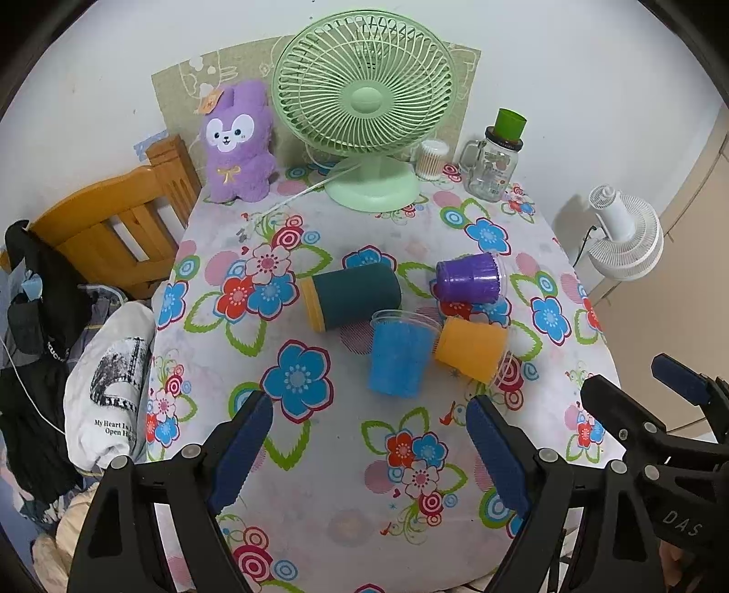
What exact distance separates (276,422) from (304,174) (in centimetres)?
45.7

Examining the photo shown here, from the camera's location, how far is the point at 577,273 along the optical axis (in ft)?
3.400

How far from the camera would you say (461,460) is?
10.95 inches

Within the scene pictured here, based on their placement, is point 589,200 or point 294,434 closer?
point 294,434

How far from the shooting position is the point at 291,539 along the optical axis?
22.7 centimetres

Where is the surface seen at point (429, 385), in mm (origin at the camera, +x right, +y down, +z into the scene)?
(75, 80, 320)

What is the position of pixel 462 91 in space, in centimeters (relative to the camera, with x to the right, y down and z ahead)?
(18.9, -44.9, 39.5)

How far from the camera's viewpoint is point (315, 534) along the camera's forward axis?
0.233m

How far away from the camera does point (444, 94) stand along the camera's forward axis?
0.251 metres

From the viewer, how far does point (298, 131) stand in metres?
0.303

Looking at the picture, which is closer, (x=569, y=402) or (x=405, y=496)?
(x=405, y=496)

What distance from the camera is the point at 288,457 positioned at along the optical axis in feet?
0.897

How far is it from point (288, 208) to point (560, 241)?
96.5 cm

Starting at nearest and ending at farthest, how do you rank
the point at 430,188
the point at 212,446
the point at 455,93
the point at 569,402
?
1. the point at 212,446
2. the point at 455,93
3. the point at 569,402
4. the point at 430,188

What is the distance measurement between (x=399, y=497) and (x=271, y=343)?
238 millimetres

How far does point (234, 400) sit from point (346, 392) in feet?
0.449

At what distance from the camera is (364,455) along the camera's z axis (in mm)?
280
